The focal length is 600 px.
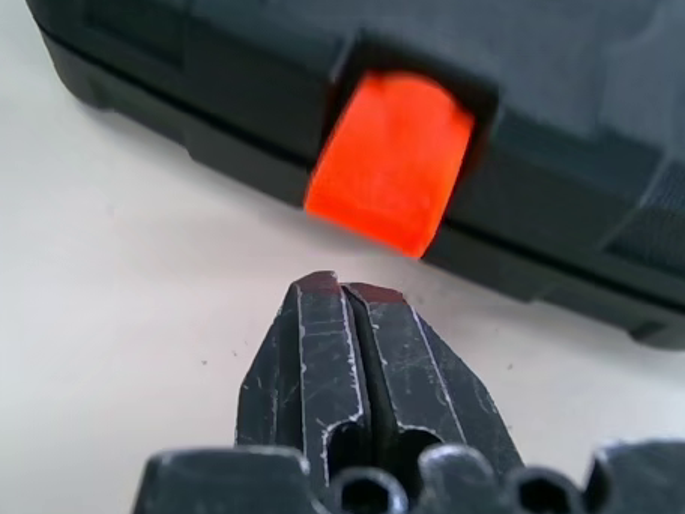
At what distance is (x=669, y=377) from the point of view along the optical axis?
7.39 inches

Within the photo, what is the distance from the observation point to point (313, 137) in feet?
0.508

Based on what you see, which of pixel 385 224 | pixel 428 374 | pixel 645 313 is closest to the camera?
pixel 428 374

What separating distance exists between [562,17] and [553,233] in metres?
0.055

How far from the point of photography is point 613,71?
14.9 centimetres

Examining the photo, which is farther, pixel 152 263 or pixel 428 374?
pixel 152 263

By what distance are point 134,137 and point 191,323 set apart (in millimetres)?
70

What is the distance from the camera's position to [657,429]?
7.04 inches

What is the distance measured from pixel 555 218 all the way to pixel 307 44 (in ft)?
0.240

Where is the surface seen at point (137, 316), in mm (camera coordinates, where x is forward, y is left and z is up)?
(166, 58, -17)

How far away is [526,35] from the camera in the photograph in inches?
5.90

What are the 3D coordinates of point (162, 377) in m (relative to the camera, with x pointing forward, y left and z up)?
(0.159, 0.049, -0.033)

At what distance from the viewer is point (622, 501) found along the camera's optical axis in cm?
5.0

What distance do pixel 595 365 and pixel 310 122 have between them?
4.42 inches

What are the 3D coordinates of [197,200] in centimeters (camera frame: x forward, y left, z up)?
(18.7, 4.6, 1.8)

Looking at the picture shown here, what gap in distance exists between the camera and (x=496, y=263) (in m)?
0.168

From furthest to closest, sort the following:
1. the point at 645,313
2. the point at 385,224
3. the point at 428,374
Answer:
the point at 645,313 > the point at 385,224 > the point at 428,374

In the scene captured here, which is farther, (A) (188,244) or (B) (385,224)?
(A) (188,244)

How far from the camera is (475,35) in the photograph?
146 millimetres

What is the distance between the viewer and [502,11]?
0.153 meters

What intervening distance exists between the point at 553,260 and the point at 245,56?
0.095 meters

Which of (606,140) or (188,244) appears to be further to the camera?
(188,244)

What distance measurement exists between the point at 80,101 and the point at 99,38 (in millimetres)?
50
